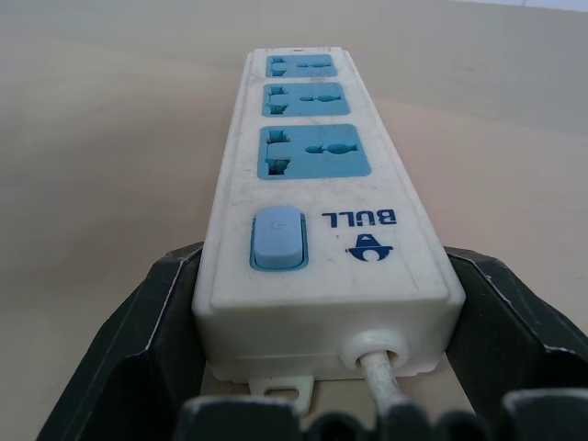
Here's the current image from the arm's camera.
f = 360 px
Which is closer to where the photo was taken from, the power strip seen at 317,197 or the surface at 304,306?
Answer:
The surface at 304,306
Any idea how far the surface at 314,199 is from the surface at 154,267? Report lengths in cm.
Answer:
~4.0 centimetres
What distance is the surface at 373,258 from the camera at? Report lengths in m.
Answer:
~0.076 metres
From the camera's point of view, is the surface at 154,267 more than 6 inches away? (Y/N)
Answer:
N
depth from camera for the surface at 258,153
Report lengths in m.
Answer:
~0.108 metres
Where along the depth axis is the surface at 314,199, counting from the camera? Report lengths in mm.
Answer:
~90 millimetres
